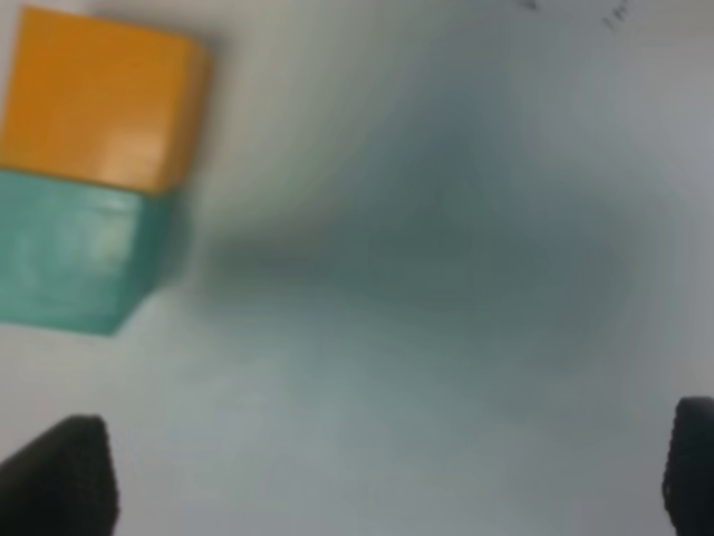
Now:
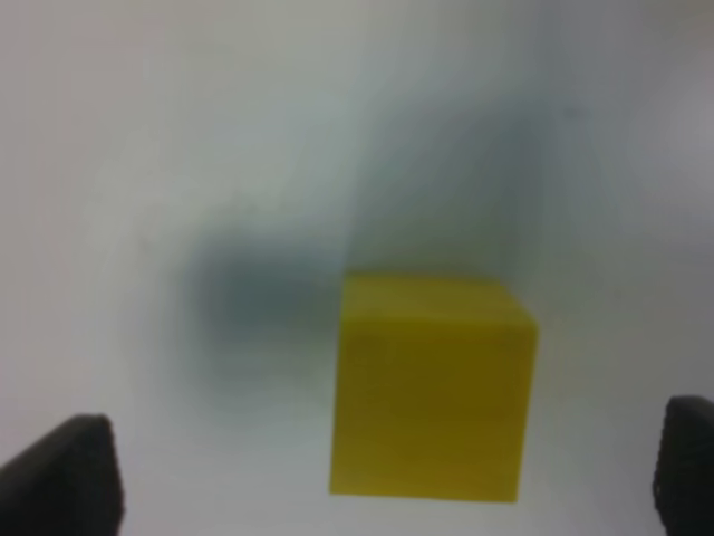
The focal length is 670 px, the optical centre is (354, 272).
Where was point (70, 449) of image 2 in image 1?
on the gripper
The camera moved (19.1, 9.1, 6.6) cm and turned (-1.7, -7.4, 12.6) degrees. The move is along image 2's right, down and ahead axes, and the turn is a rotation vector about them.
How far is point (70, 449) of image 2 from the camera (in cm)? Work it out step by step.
In image 1: it moves with the camera, so can't triangulate
Depth ≈ 10.4 cm
